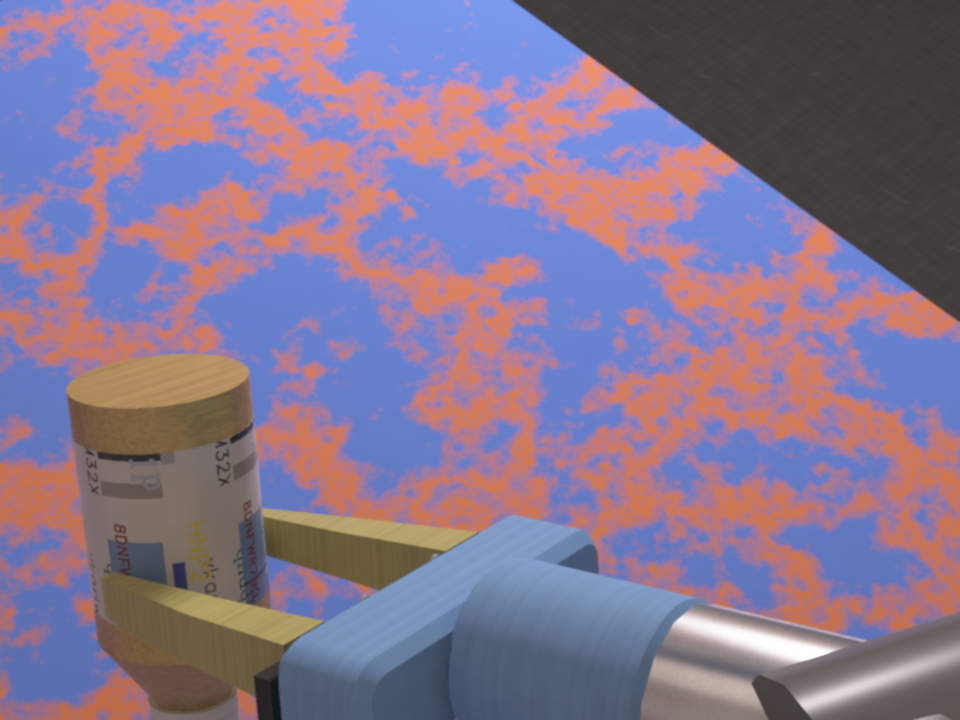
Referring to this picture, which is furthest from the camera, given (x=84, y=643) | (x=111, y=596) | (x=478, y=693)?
(x=84, y=643)

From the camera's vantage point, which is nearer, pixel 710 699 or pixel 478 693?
pixel 710 699

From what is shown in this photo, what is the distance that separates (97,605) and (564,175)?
1.469 ft

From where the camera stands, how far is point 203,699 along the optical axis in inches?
22.45

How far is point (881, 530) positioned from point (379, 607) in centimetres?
37.5

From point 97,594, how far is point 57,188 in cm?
40.9

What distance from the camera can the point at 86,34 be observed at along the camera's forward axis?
3.258 ft

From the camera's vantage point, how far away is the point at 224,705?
0.577 meters

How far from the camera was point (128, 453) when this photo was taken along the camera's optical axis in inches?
20.89

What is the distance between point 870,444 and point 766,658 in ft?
1.353

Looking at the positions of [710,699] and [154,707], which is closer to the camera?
[710,699]

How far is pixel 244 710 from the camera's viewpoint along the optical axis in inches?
28.69

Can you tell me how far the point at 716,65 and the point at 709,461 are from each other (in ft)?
4.252

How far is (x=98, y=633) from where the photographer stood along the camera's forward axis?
1.855 ft

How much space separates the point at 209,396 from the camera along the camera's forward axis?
1.750 ft

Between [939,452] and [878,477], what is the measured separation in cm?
3.5

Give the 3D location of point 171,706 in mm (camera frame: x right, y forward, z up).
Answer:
(-103, 572, -115)

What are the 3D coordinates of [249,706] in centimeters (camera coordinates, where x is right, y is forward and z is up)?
(-9.8, 73.0, -14.7)

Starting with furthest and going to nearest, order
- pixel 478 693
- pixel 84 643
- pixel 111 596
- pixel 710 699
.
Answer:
pixel 84 643, pixel 111 596, pixel 478 693, pixel 710 699

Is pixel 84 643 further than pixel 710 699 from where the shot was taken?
Yes

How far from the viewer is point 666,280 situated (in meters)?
0.887

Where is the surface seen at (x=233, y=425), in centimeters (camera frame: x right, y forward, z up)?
(-7.8, 54.3, -2.1)

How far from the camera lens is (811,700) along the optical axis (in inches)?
15.67
